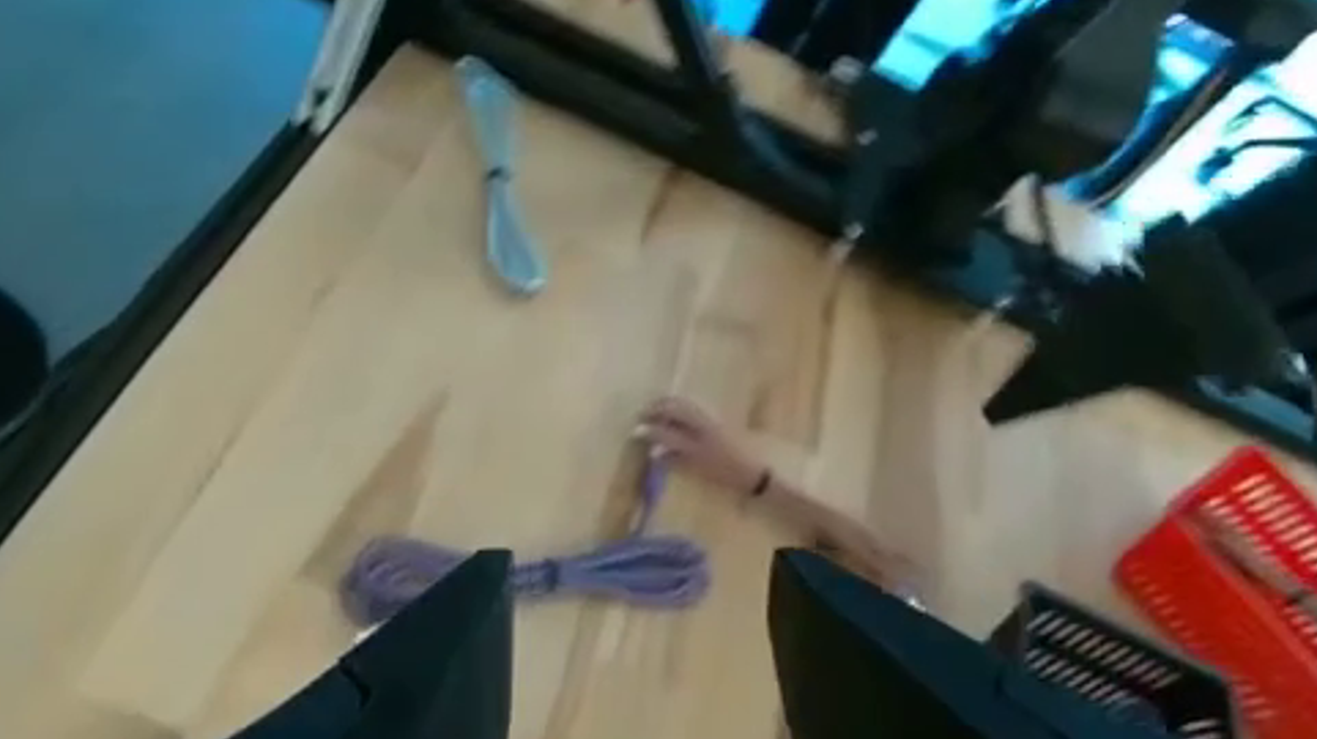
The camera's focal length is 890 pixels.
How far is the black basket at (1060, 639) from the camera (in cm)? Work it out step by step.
Physical size ~ 11.7 cm
Edges: (1010, 615), (1232, 728)
Size in pixels = sqrt((1232 - 1010)**2 + (728 - 615)**2) = 249 px
Depth = focal length * physical size / size in pixels = 890 * 11.7 / 249 = 41.8 cm
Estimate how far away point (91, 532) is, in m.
0.344
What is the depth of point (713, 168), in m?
0.580
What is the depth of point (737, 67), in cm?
67.2
